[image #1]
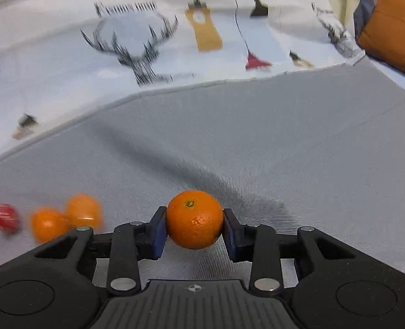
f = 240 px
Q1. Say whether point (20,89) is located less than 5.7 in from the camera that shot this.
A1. no

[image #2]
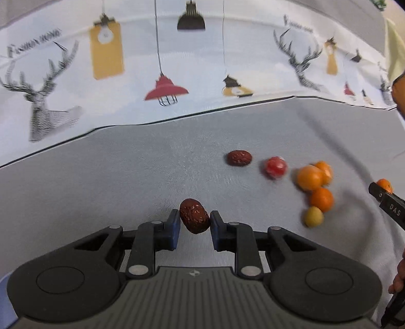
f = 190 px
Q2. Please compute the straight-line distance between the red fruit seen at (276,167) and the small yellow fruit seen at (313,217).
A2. 3.4 in

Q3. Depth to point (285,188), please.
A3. 9.8 in

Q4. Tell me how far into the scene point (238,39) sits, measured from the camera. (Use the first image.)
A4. 19.6 in

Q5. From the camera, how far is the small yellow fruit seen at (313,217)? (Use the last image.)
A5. 8.5 in

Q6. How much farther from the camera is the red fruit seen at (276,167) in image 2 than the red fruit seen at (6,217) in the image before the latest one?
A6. 2.9 in

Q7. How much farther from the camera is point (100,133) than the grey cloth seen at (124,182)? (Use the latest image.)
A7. 1.4 in

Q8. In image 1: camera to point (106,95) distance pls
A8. 14.7 in

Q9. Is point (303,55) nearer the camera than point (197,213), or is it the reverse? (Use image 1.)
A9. point (197,213)

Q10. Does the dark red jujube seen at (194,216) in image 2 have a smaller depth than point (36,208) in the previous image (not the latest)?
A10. yes

